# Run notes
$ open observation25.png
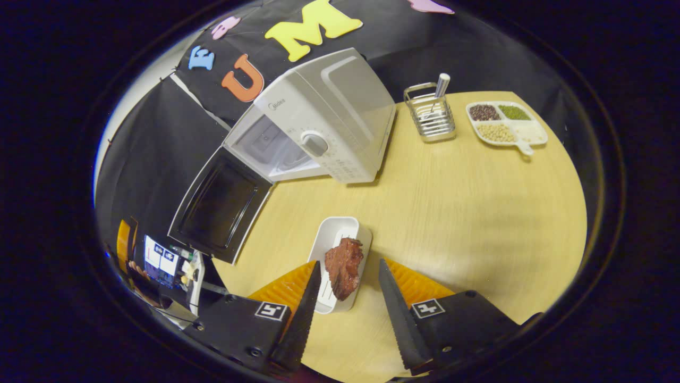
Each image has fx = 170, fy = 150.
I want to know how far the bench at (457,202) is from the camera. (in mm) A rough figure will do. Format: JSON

{"answer_mm": 198}

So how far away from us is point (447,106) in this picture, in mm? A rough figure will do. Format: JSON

{"answer_mm": 221}

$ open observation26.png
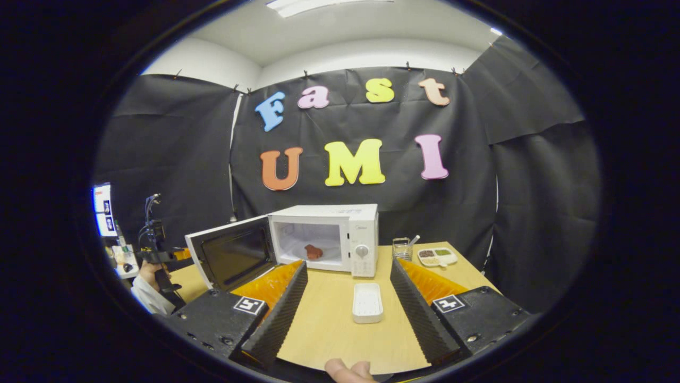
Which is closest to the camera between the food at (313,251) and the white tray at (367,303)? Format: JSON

{"answer": "white tray"}

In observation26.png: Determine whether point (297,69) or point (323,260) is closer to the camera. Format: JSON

{"answer": "point (323,260)"}

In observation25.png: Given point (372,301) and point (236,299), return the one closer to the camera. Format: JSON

{"answer": "point (236,299)"}

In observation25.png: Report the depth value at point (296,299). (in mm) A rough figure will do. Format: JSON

{"answer_mm": 81}

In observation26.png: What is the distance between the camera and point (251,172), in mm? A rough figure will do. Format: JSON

{"answer_mm": 1068}

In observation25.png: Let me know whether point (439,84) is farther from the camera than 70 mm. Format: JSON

{"answer": true}

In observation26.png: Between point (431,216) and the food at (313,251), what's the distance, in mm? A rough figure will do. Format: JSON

{"answer_mm": 675}

